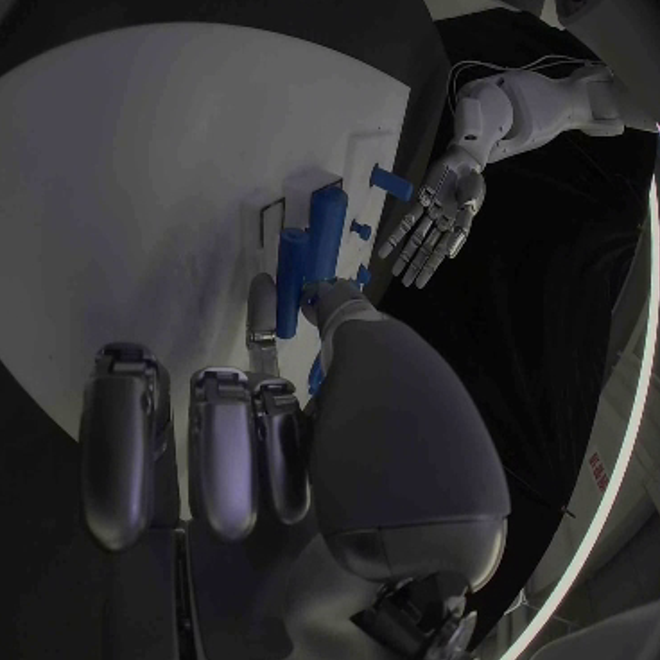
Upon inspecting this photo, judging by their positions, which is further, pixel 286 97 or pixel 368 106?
pixel 368 106

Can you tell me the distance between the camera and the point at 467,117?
0.295 metres

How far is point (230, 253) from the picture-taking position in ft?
0.389

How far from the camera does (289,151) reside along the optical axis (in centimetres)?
12.6

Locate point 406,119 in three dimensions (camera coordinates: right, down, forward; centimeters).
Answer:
(11.4, -24.5, 29.8)

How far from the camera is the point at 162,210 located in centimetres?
7.5

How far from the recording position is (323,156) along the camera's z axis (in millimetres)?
158

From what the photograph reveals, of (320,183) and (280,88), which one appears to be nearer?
(280,88)

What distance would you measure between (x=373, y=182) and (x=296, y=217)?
0.137 m

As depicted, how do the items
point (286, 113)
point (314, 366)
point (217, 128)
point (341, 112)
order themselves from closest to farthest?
1. point (217, 128)
2. point (286, 113)
3. point (341, 112)
4. point (314, 366)

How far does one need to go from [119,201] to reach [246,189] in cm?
6.3

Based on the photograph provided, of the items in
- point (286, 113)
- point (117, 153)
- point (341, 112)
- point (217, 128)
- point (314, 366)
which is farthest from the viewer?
point (314, 366)

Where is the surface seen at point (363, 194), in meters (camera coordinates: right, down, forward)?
(0.038, -0.120, 0.255)

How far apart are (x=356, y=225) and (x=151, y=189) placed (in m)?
0.203

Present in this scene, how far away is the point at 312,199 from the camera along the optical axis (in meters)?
0.137

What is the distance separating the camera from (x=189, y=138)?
0.072 metres

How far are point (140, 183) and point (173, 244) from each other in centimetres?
2.6

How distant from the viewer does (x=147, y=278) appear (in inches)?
3.13

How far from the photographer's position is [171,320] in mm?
98

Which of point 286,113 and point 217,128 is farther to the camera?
point 286,113

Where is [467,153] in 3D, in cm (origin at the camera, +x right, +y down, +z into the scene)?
(22.0, -22.5, 31.8)

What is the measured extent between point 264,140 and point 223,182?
29mm

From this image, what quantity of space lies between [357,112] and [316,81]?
2.67 inches
